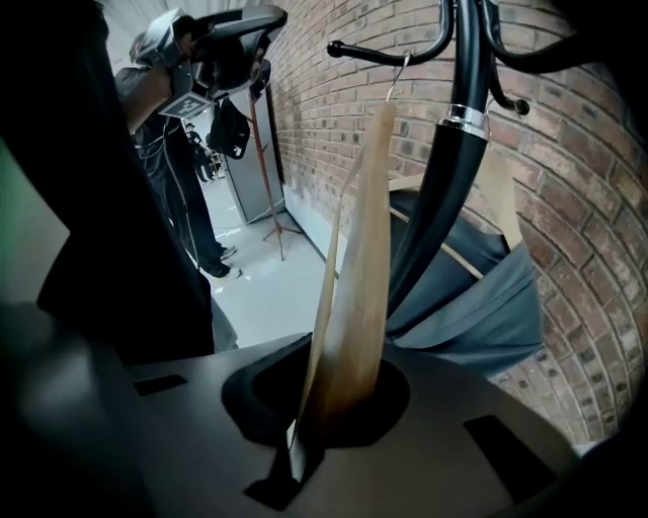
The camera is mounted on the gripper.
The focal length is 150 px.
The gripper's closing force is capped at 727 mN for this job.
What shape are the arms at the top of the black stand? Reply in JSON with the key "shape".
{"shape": "curved"}
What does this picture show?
A close-up wrist-camera view of a gripper at a wooden hanger on a black coat stand, with a brick-patterned wall behind it.
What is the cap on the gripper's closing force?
The closing force is capped at 727 mN.
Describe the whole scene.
A wooden hanger hangs from a black stand in front of the camera, and a grey-blue garment hangs behind it against a brick-patterned wall. On the left, a person in dark clothes stands on a pale, shiny floor near some equipment. A thin brown stand with dark items on it is further back.
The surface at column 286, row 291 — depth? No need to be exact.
1092 mm
